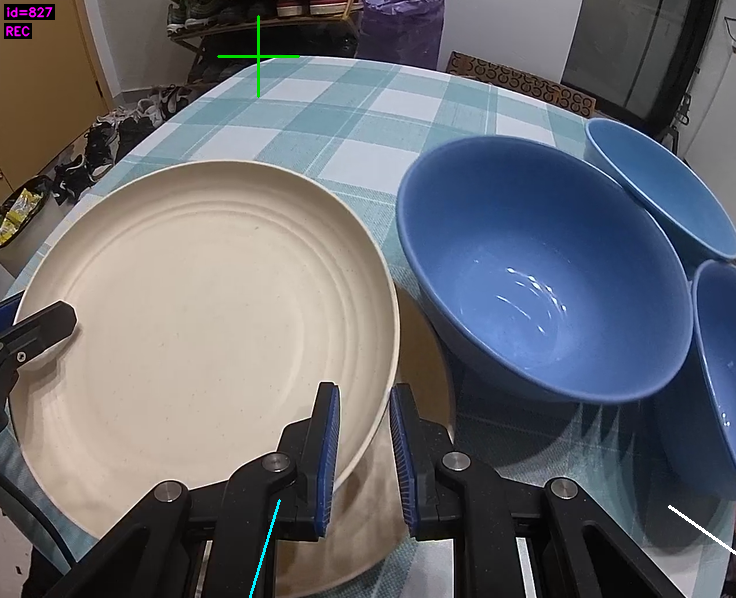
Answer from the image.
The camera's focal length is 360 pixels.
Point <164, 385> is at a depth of 14.2 cm.
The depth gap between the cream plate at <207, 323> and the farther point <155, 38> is 94.4 cm.
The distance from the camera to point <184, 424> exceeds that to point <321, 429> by 4.3 cm.
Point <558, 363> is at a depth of 18.7 cm.
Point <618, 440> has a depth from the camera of 17.1 cm.
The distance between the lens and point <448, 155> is 18.3 cm.
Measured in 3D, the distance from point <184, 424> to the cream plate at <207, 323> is 5.0 cm.
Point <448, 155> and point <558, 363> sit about 13.5 cm from each other.
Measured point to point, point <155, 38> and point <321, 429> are 189.2 cm apart.
